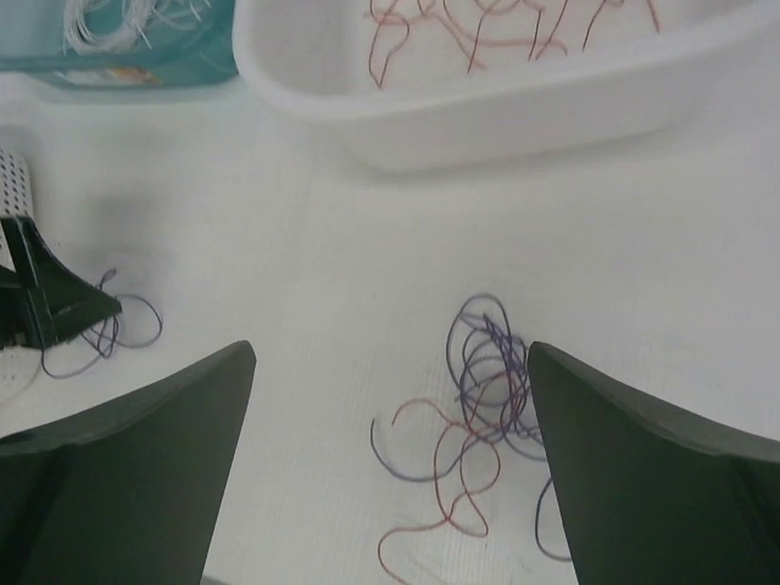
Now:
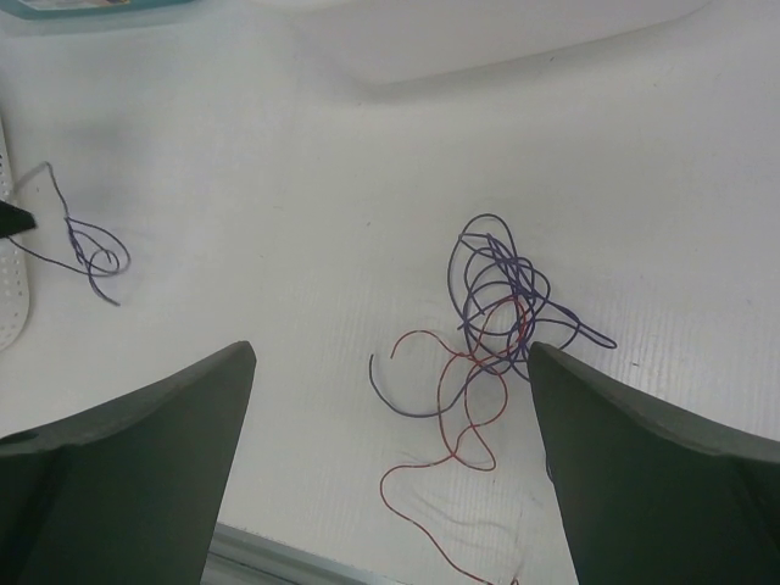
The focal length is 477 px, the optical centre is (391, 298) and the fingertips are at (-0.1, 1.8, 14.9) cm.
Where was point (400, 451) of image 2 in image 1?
[397, 514]
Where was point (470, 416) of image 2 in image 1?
[464, 483]
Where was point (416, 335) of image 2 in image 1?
[415, 404]
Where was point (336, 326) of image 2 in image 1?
[341, 391]
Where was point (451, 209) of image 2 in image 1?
[451, 287]
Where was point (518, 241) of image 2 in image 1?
[512, 320]
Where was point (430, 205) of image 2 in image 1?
[432, 283]
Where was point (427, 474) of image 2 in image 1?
[422, 538]
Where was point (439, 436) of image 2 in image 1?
[435, 501]
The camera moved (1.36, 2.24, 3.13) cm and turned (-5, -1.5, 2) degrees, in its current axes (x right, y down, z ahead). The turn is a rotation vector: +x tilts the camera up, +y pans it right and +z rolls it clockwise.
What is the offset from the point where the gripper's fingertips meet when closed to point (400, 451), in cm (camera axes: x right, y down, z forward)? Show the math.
Match in image 1: (397, 514)
Lens distortion: small
Corrected for the turn = (397, 514) rotated by (5, 1.5, -2) degrees = (416, 465)
Shift in x = 416 − 400 = 16 px
Pixels from centre = 416 − 391 = 25 px
Depth = (focal length × move right − pixels from centre × move ahead) / shift = (477 × 1.36 − 25 × 3.13) / 16 = (648.72 − 78.25) / 16 = 570.47 / 16 = 35.7 cm
Right of the camera = (x − centre x) × depth / focal length = (400 − 391) × 35.7 / 477 = 0.7 cm
Down from the camera = (y − centre y) × depth / focal length = (451 − 298) × 35.7 / 477 = 11.5 cm
Offset = (right, down, depth) − fingertips = (0.7, 11.5, 35.7) − (-0.1, 1.8, 14.9) = (0.8, 9.7, 20.8) cm
Would the fingertips close on that exact spot? no
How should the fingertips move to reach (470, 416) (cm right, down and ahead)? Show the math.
Match in image 1: (464, 483)
Lens distortion: small
Corrected for the turn = (464, 483) rotated by (5, 1.5, -2) degrees = (480, 435)
Shift in y = 435 − 416 = 19 px
Pixels from centre = 435 − 298 = 137 px
Depth = (focal length × move down − pixels from centre × move ahead) / shift = (477 × 2.24 − 137 × 3.13) / 19 = (1068.48 − 428.81) / 19 = 639.67 / 19 = 33.7 cm
Right of the camera = (x − centre x) × depth / focal length = (470 − 391) × 33.7 / 477 = 5.6 cm
Down from the camera = (y − centre y) × depth / focal length = (416 − 298) × 33.7 / 477 = 8.3 cm
Offset = (right, down, depth) − fingertips = (5.6, 8.3, 33.7) − (-0.1, 1.8, 14.9) = (5.7, 6.5, 18.8) cm
Would the fingertips close on that exact spot? no
